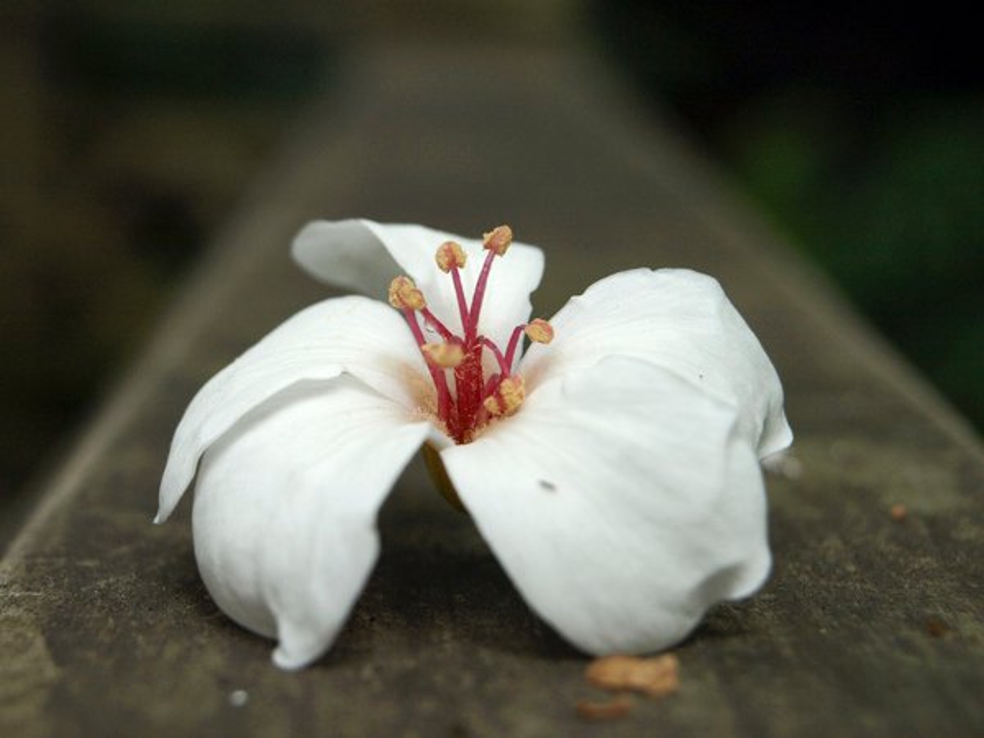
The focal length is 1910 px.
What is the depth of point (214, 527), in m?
0.120
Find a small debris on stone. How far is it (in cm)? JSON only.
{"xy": [637, 674], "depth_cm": 11.3}
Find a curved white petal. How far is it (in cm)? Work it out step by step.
Position in the image: (619, 504)
Endpoints: (448, 448), (763, 576)
Span in pixels = √((763 − 448)² + (576 − 448)²) = 340 px
True span ≈ 2.0 cm
Distance = focal length × true span ÷ span in pixels = 1910 × 2.0 ÷ 340 = 11.2 cm
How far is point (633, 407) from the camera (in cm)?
11.8
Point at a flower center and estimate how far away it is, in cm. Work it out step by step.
Position in the image: (469, 346)
Endpoints: (451, 241), (473, 438)
Span in pixels = √((473 − 451)² + (438 − 241)²) = 198 px
True span ≈ 1.4 cm
Distance = focal length × true span ÷ span in pixels = 1910 × 1.4 ÷ 198 = 13.5 cm
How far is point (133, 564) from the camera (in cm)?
13.5
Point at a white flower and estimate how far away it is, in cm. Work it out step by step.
Position in the image: (505, 433)
Endpoints: (176, 438), (786, 443)
Span in pixels = √((786 − 176)² + (443 − 438)²) = 610 px
True span ≈ 3.8 cm
Distance = focal length × true span ÷ span in pixels = 1910 × 3.8 ÷ 610 = 11.9 cm
